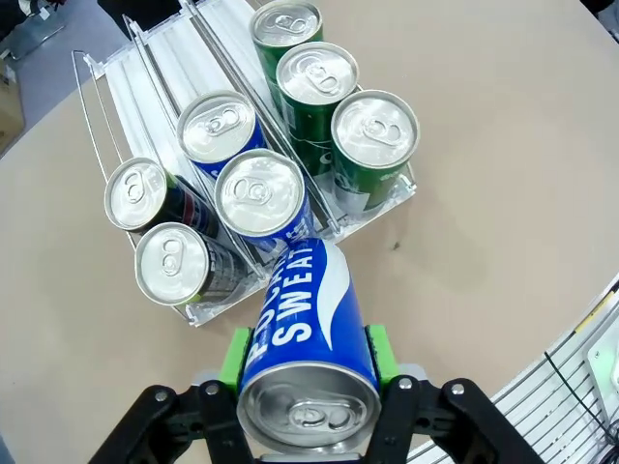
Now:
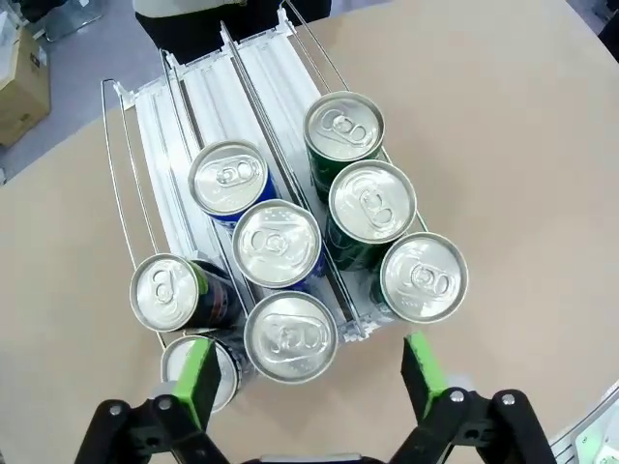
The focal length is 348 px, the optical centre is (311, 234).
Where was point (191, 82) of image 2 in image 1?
[155, 45]
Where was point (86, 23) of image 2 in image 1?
[49, 36]
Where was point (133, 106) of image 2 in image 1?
[104, 75]
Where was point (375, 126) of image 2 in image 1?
[313, 18]
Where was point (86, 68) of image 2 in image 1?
[55, 78]
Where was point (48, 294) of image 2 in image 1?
[37, 261]
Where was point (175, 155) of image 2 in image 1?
[145, 106]
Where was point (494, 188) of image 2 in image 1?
[450, 93]
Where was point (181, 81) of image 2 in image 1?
[146, 45]
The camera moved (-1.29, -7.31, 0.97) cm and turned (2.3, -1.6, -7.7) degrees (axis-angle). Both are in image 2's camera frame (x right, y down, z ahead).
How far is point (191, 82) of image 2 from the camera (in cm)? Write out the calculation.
Same point in image 1: (155, 45)
Lens distortion: too large to triangulate
Depth ≈ 38.5 cm
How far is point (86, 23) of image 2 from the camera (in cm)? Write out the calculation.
Same point in image 1: (49, 36)
Lens distortion: too large to triangulate
Depth ≈ 162.6 cm
